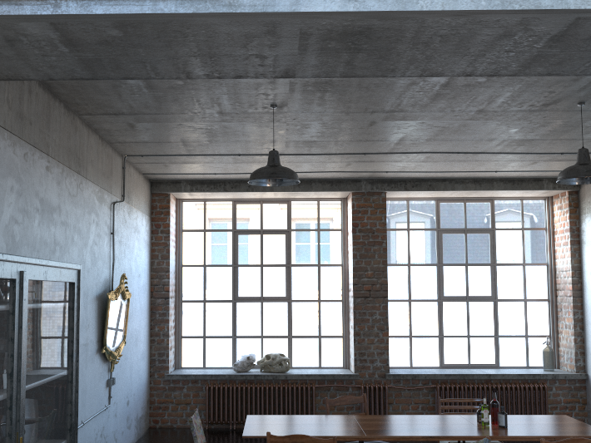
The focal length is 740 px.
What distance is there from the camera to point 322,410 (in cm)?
1154

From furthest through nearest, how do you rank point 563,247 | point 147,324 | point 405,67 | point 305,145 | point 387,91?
point 563,247 > point 147,324 > point 305,145 > point 387,91 > point 405,67

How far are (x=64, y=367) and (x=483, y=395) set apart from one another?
815 centimetres

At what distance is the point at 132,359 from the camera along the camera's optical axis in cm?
1015

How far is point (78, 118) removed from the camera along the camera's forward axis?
7391mm

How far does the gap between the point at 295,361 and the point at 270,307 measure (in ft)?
3.26

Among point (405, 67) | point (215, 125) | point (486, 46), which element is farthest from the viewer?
point (215, 125)

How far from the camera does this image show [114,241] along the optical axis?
8854mm

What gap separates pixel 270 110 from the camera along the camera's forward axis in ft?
24.1

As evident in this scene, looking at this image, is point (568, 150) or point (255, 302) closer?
point (568, 150)

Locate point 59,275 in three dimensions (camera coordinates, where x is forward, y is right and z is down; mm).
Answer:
(4704, -1525, 350)

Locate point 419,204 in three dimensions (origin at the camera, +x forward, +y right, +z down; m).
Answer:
(12.69, 2.10, -0.30)

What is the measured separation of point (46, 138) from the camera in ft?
20.7

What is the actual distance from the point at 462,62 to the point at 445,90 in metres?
2.37

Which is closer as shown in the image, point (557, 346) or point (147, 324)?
point (147, 324)

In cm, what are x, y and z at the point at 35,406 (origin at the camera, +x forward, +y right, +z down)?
(428, -153, 109)

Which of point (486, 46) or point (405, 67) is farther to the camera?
point (405, 67)

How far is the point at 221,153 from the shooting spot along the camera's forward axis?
31.2 feet

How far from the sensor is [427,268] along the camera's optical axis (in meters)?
12.6

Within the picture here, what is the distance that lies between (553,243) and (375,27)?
976cm

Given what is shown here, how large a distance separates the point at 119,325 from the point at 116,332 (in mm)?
133

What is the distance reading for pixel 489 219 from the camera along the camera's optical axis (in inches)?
500

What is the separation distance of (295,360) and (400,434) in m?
6.18
